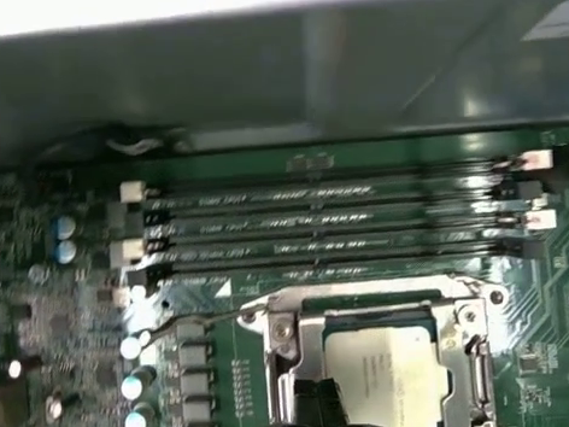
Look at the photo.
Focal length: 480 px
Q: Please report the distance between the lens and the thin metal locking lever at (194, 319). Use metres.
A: roughly 0.180m
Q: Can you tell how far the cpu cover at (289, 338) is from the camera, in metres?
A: roughly 0.180m
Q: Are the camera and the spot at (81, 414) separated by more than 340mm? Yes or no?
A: no
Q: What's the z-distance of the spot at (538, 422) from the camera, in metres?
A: roughly 0.180m
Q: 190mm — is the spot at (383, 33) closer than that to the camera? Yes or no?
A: yes
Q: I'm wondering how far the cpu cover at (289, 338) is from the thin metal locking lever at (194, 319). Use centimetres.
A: roughly 3.6cm
